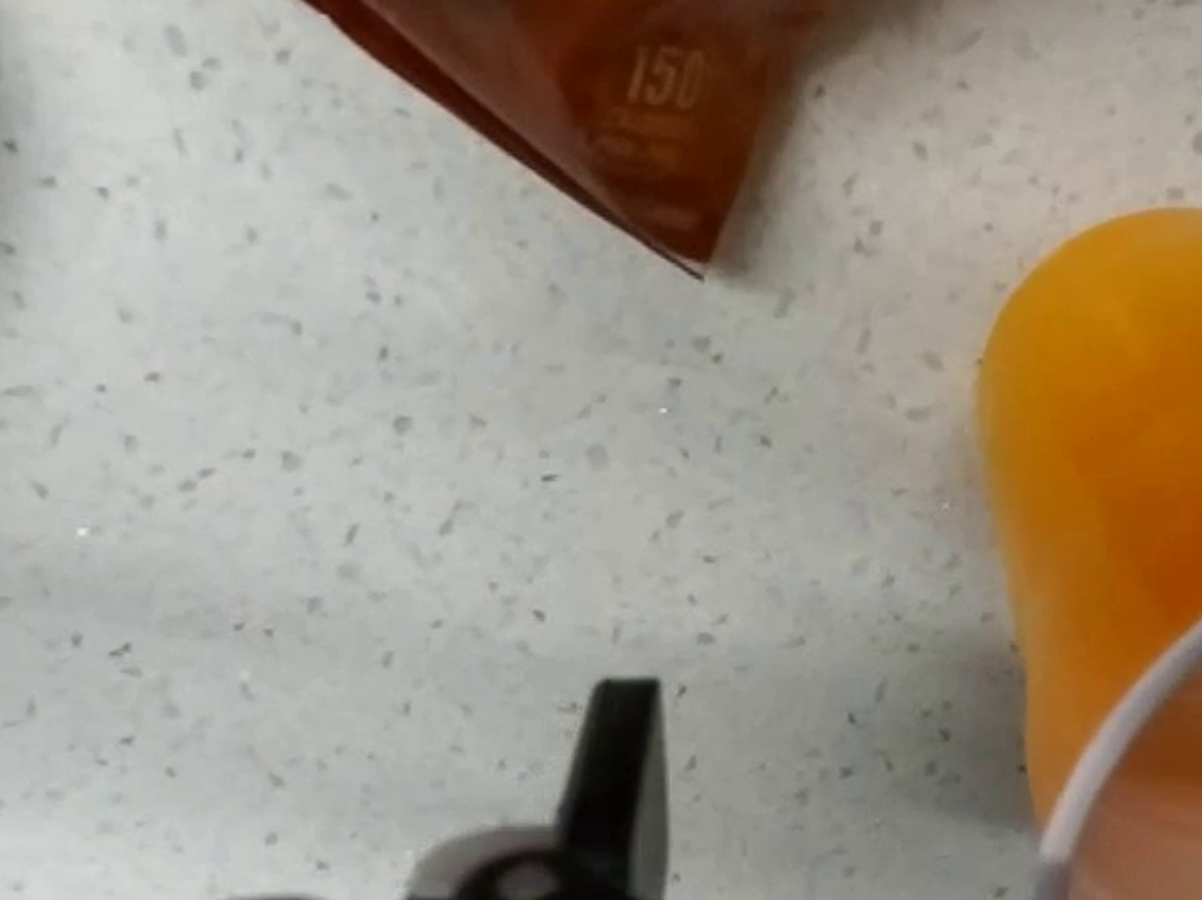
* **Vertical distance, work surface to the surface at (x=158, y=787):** 0 mm
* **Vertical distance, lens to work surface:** 217 mm
